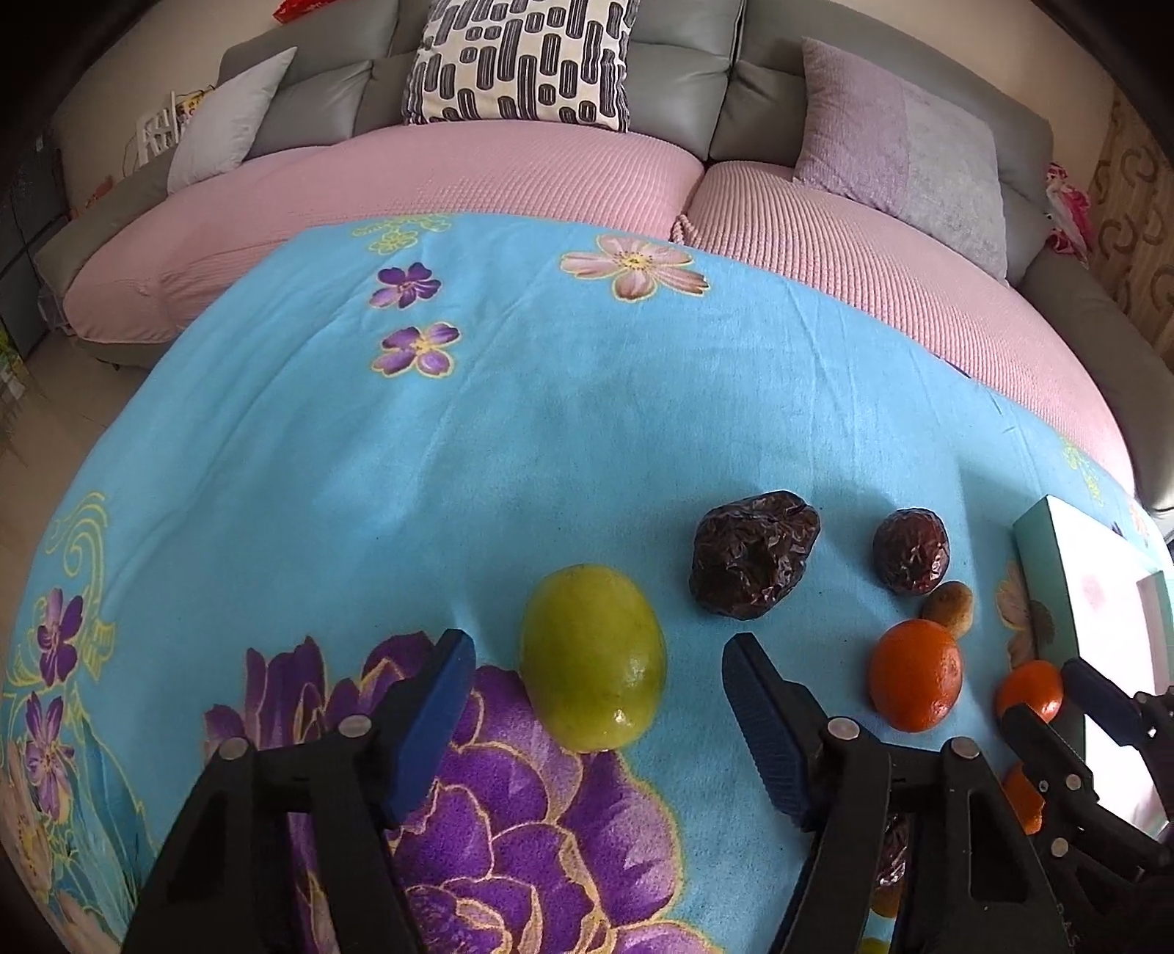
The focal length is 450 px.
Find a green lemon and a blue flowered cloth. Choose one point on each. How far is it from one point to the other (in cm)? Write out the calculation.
Green lemon: pixel (593, 641), depth ≈ 10.2 cm
Blue flowered cloth: pixel (422, 415), depth ≈ 16.5 cm
Difference in the image plane ≈ 9.6 cm
Depth difference = 16.5 - 10.2 = 6.3 cm
Total distance = sqrt(difference in the image plane^2 + depth difference^2) = sqrt(9.6^2 + 6.3^2) = 11.5 cm
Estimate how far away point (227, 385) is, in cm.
16.2
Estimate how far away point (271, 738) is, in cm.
9.7
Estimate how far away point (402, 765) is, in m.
0.067
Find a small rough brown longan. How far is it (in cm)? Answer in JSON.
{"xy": [952, 604], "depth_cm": 13.2}
